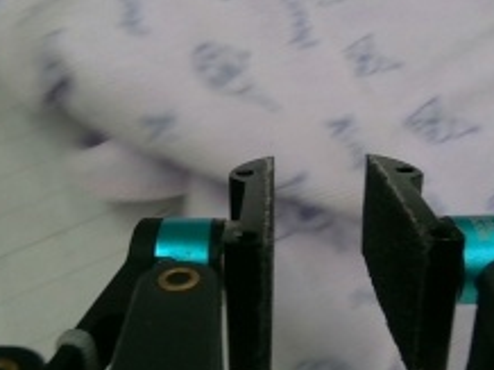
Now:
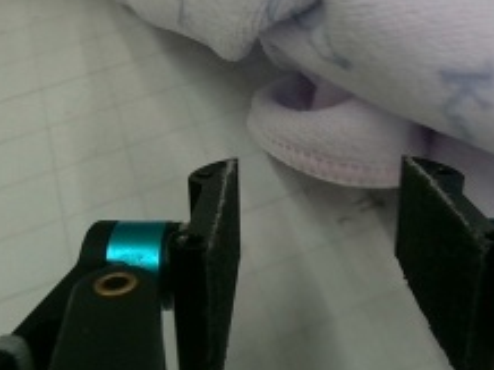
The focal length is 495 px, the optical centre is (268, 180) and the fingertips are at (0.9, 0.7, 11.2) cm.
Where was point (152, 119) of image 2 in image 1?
[5, 162]
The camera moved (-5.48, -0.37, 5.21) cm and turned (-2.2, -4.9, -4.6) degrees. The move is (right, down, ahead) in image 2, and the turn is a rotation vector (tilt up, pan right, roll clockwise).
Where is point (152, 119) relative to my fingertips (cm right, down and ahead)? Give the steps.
Match in image 1: (5, 162)
Lens distortion: small
Without the rotation = (5, 162) rotated by (2.2, 4.9, 4.6) degrees = (59, 125)
Disparity in x = 59 - 152 = -93 px
Pixels from centre = 59 - 268 = -209 px
Depth = (focal length · move right - pixels from centre · move ahead) / disparity = (495 · (-5.48) - (-209) · 5.21) / (-93) = (-2712.6 - (-1088.89)) / (-93) = -1623.71 / (-93) = 17.5 cm
Right of the camera = (x - centre x) · depth / focal length = (152 - 268) · 17.5 / 495 = -4.1 cm
Down from the camera = (y - centre y) · depth / focal length = (119 - 180) · 17.5 / 495 = -2.2 cm
Offset = (right, down, depth) - fingertips = (-4.1, -2.2, 17.5) - (0.9, 0.7, 11.2) = (-5.0, -2.9, 6.3) cm
Between the fingers? no
